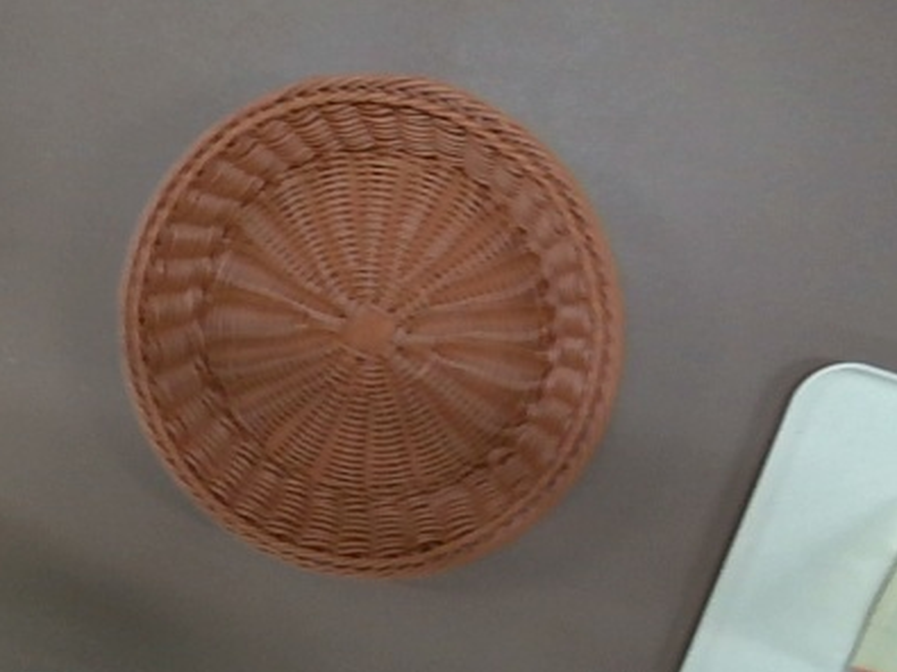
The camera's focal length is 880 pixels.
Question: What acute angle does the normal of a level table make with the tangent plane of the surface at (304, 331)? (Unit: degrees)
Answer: 88°

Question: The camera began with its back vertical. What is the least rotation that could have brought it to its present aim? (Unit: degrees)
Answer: 83°

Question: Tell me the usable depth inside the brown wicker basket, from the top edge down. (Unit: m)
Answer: 0.04 m

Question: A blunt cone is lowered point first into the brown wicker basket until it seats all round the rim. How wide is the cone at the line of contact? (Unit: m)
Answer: 0.27 m

